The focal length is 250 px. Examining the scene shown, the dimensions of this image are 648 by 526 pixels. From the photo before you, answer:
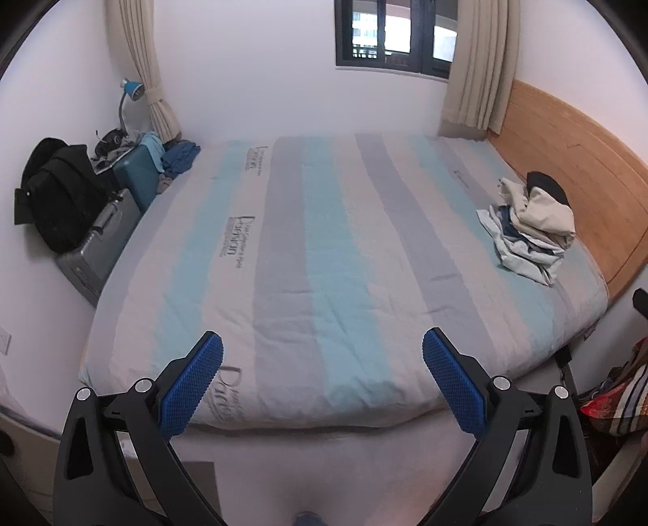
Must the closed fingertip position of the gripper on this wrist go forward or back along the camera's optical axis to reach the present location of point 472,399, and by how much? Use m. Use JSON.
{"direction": "back", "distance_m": 0.066}

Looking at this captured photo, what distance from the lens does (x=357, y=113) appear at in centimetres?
114.0

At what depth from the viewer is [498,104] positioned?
984 millimetres

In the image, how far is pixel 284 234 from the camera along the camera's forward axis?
702 mm

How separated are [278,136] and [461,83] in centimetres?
106.5

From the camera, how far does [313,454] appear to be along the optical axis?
0.504 meters

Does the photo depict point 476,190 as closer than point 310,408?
No

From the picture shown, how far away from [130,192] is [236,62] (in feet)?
2.596

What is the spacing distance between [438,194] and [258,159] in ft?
2.577

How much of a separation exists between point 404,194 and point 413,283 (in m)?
0.404

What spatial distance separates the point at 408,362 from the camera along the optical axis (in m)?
0.450

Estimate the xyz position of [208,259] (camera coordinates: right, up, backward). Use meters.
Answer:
(-0.319, 0.015, -0.639)

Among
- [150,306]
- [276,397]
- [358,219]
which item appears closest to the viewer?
[276,397]

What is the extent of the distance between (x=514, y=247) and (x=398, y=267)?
37.2cm

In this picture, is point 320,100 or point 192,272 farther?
point 320,100

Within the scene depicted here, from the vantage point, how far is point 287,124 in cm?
115.1

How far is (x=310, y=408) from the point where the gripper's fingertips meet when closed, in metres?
0.382

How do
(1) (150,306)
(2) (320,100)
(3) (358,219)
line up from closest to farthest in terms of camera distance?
(1) (150,306), (3) (358,219), (2) (320,100)

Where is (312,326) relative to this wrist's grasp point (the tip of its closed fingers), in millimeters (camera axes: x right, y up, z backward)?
(-23, -93, -375)

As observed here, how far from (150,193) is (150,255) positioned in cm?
45.7

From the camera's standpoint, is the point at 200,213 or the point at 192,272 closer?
the point at 192,272

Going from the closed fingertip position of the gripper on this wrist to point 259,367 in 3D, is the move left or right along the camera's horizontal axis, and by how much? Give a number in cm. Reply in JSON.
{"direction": "left", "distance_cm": 12.4}

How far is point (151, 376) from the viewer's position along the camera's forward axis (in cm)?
40.8

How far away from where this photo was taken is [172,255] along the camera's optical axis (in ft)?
2.153

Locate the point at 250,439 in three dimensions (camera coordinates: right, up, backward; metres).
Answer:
(-0.190, -0.455, -0.513)

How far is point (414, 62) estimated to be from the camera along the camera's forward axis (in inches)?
38.29

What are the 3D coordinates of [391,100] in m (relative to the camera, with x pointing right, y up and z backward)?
(0.369, 0.890, -1.089)
